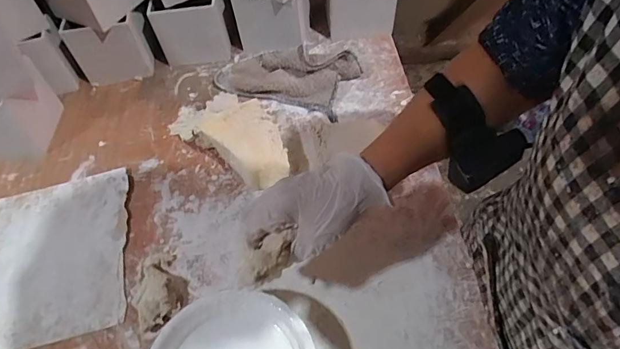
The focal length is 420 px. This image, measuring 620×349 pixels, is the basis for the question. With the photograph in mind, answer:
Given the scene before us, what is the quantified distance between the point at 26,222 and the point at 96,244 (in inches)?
4.50

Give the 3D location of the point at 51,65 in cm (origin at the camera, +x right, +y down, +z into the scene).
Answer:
(-42.8, -18.1, 69.6)

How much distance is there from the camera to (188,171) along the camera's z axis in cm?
62.4

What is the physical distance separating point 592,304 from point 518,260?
96 mm

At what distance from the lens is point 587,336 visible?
25.7cm

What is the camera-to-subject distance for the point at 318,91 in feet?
2.183

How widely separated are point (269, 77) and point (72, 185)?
0.339 meters

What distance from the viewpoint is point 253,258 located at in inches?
14.05

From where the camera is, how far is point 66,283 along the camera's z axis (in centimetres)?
52.6

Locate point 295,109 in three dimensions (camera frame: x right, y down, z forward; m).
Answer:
(-0.023, -0.103, 0.671)

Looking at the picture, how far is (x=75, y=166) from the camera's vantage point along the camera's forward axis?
65.3cm

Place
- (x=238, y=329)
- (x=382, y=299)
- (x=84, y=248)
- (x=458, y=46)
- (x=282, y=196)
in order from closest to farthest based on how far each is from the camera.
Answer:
(x=282, y=196), (x=238, y=329), (x=382, y=299), (x=84, y=248), (x=458, y=46)

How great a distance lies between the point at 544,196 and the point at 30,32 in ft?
2.380

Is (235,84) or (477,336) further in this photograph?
(235,84)

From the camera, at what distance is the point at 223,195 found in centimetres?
59.6

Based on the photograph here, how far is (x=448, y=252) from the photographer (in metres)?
0.526

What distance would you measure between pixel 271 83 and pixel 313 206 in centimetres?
36.2

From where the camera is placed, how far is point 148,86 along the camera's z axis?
0.736 m

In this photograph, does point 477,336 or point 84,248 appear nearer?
point 477,336

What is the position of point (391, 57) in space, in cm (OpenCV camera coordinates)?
(13.9, -20.1, 73.2)

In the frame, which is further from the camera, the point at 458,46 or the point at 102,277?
the point at 458,46

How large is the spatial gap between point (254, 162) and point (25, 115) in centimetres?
37.6

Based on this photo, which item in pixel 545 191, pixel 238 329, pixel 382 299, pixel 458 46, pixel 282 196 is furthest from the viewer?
pixel 458 46
